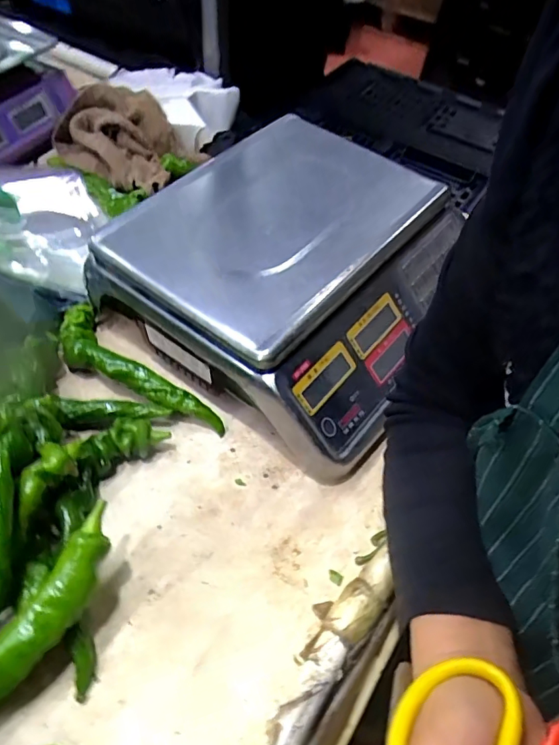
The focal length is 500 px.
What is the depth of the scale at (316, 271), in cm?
53.7
